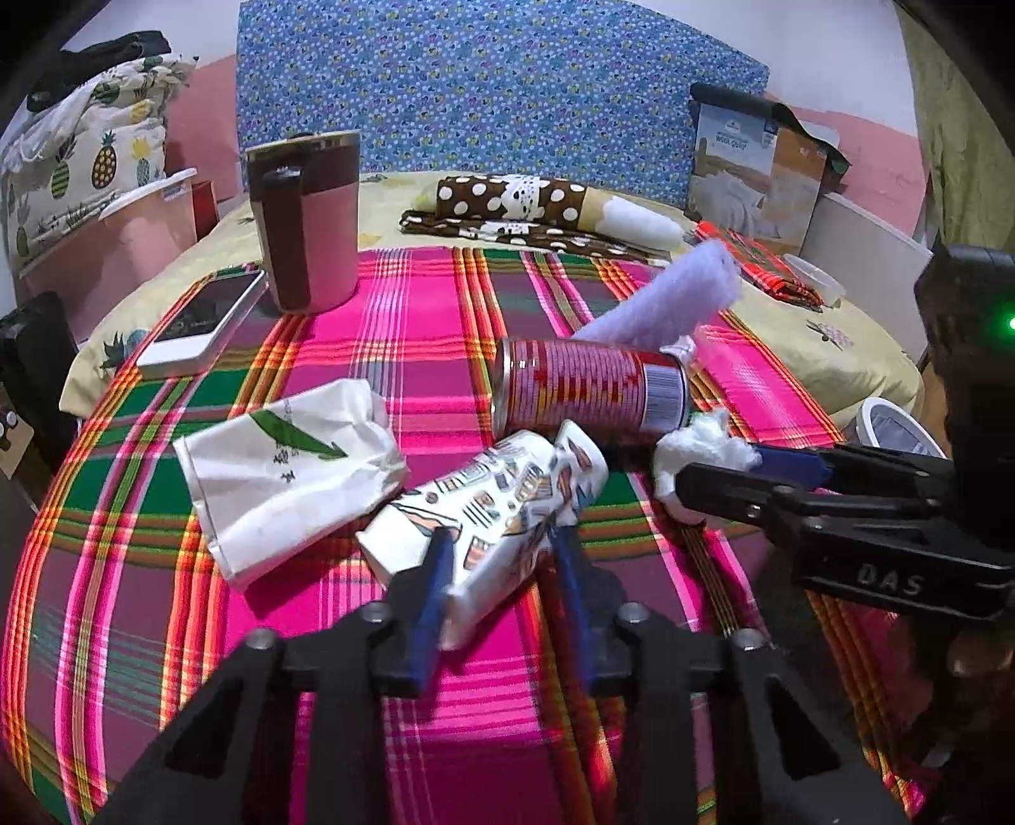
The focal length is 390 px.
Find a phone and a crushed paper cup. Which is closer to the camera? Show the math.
Phone: at (195, 336), depth ≈ 20.9 cm
Crushed paper cup: at (526, 485), depth ≈ 12.6 cm
Depths: 12.6 < 20.9
Answer: crushed paper cup
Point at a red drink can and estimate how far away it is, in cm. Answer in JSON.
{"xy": [615, 391], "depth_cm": 15.5}
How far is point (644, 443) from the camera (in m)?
0.17
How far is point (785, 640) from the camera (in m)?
0.12
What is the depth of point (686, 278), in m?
0.15
